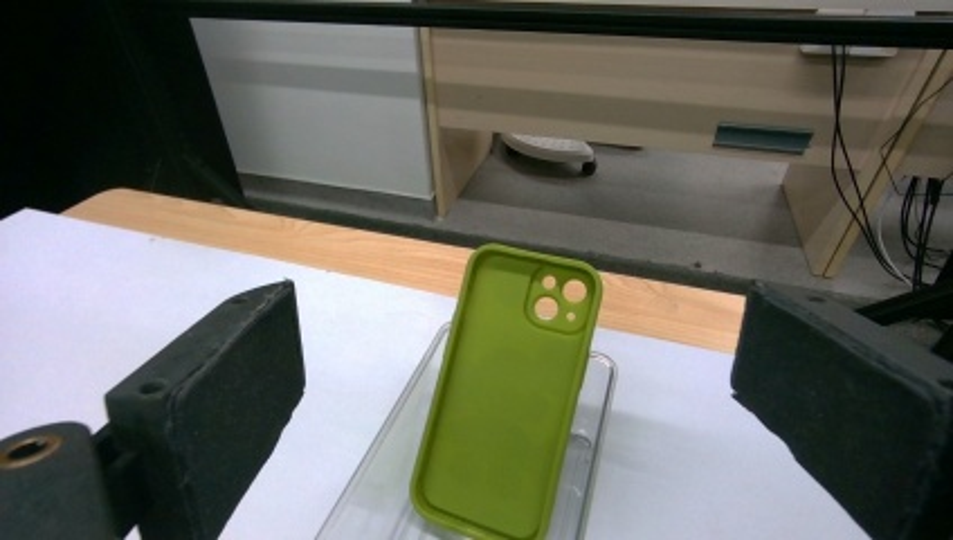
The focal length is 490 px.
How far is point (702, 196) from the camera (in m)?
1.78
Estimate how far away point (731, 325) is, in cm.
40.4
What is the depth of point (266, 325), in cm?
8.1
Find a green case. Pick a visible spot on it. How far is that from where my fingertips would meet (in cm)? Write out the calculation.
Where the fingertips would meet: at (513, 297), depth ≈ 11.2 cm
Green case: at (484, 482), depth ≈ 26.0 cm
Forward = object depth - fingertip depth = 26.0 - 11.2 = 14.8 cm
Right of the fingertips ≈ -0.4 cm
Down from the fingertips ≈ 10.7 cm
Distance = sqrt(forward^2 + right^2 + down^2) = sqrt(14.8^2 + (-0.4)^2 + 10.7^2) = 18.3 cm
